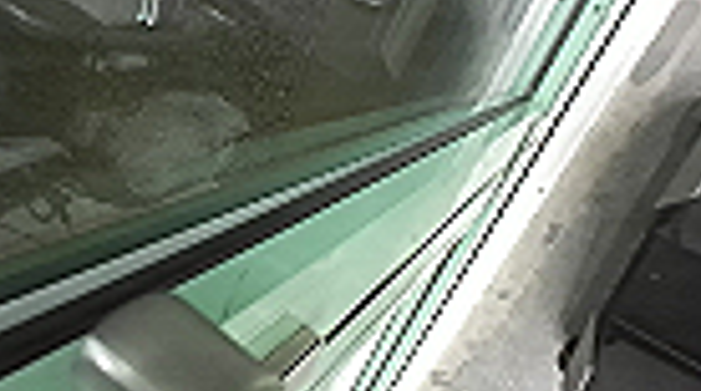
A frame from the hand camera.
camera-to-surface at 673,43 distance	84.2 centimeters.
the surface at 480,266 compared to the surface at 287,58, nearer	The surface at 287,58.
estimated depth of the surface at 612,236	96.2 centimeters.
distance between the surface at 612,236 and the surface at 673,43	37.8 centimeters.
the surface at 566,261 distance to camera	101.8 centimeters.
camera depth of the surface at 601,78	90.4 centimeters.
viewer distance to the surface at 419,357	128.6 centimeters.
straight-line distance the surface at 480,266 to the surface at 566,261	19.2 centimeters.
